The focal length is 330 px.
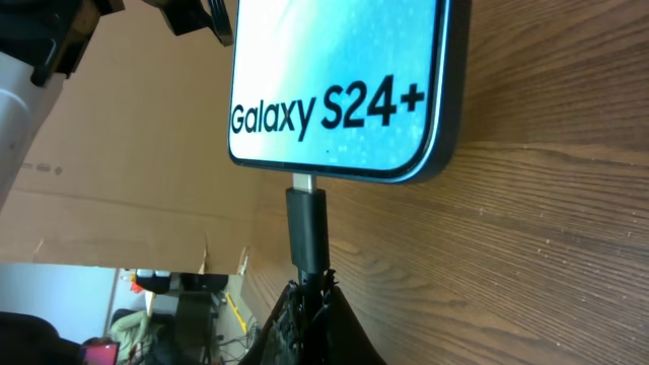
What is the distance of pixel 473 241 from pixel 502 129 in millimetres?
119

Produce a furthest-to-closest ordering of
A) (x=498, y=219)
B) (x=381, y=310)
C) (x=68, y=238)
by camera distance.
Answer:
1. (x=68, y=238)
2. (x=381, y=310)
3. (x=498, y=219)

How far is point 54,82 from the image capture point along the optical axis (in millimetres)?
168

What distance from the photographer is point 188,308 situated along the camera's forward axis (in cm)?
356.5

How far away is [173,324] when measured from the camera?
3.477 meters

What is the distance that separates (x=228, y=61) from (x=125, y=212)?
43.9cm

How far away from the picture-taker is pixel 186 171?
80.3 centimetres

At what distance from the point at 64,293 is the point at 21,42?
164.08 inches

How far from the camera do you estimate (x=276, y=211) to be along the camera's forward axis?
0.787m

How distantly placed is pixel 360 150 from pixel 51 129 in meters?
0.832

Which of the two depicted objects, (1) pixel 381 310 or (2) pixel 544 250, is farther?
(1) pixel 381 310

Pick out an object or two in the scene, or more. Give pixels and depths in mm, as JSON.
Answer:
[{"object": "slim black-framed smartphone", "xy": [340, 82], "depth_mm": 69}]

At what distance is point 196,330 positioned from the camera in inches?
139.75

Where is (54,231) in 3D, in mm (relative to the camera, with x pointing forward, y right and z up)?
(690, -566, -107)

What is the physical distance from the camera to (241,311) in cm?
320.4

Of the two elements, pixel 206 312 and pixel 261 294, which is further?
pixel 206 312

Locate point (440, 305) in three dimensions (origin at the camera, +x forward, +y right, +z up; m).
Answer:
(0.360, 0.131, -0.137)

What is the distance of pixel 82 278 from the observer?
3.352 metres
